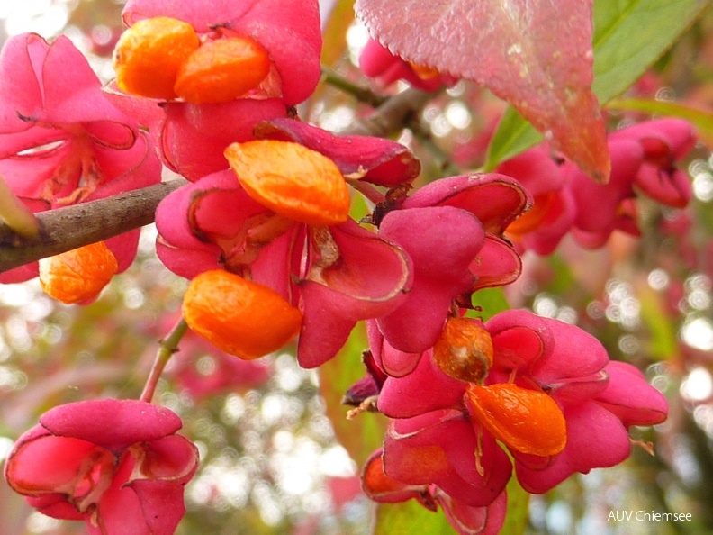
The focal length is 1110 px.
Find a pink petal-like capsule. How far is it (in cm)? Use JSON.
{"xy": [105, 466], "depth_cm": 7.7}
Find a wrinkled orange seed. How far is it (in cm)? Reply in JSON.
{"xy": [291, 180], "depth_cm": 6.2}
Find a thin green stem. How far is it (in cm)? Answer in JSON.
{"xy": [163, 358], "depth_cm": 8.7}
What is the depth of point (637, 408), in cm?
7.6
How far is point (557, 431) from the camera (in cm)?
6.9
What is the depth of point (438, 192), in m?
0.068
